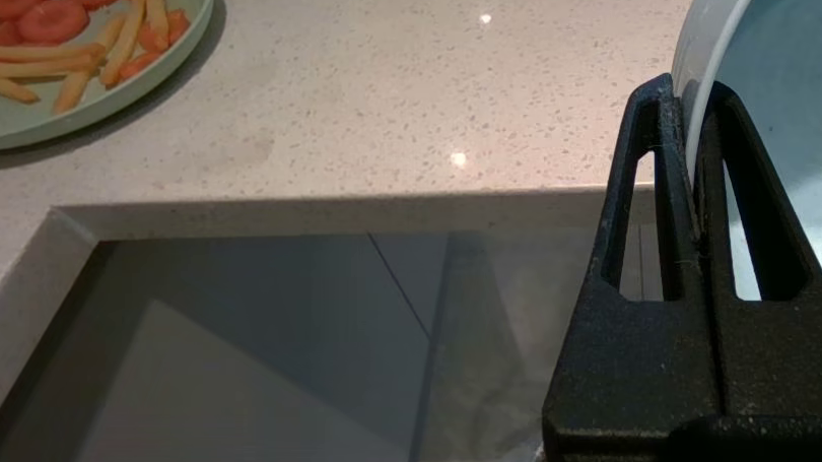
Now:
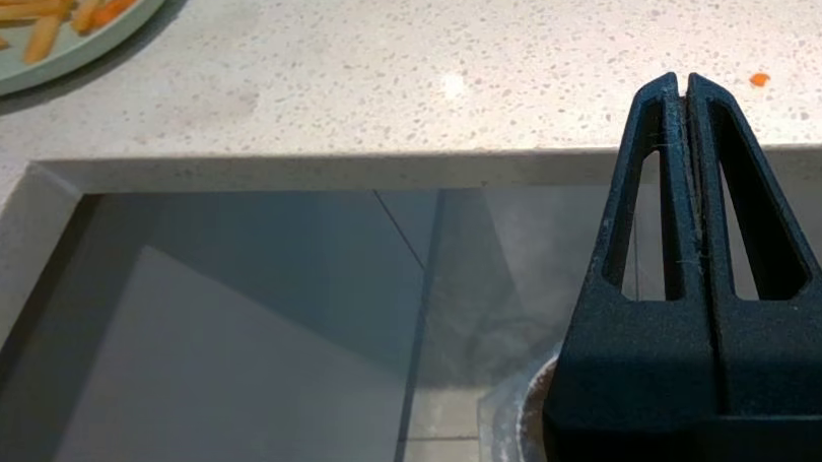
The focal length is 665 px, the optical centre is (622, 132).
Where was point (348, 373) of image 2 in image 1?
[349, 442]
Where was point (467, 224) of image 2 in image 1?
[473, 292]
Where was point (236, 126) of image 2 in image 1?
[251, 170]
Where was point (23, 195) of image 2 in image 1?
[42, 239]
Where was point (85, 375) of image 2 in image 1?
[86, 428]
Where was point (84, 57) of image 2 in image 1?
[110, 107]
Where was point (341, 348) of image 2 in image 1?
[343, 415]
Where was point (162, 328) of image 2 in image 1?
[165, 383]
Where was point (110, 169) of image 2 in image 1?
[126, 214]
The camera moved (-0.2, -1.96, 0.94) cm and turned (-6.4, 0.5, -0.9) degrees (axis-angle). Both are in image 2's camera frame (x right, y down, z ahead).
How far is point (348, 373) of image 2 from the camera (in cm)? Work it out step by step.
In image 1: (349, 442)
Lens distortion: small
Without the rotation = (349, 442) rotated by (6.4, -0.5, 0.9) degrees = (350, 353)
Disparity in y = 353 - 373 = -20 px
Pixels from centre = 353 - 132 = 221 px
Depth = (focal length * move down - pixels from centre * move ahead) / disparity = (665 * (-1.96) - 221 * 0.94) / (-20) = (-1303.4 - 207.74) / (-20) = -1511.14 / (-20) = 75.6 cm
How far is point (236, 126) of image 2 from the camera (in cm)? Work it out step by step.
In image 1: (251, 170)
Lens distortion: small
Without the rotation = (251, 170) rotated by (6.4, -0.5, 0.9) degrees = (243, 90)
Disparity in y = 90 - 126 = -36 px
Pixels from centre = 90 - 132 = -42 px
Depth = (focal length * move down - pixels from centre * move ahead) / disparity = (665 * (-1.96) - (-42) * 0.94) / (-36) = (-1303.4 - (-39.48)) / (-36) = -1263.92 / (-36) = 35.1 cm
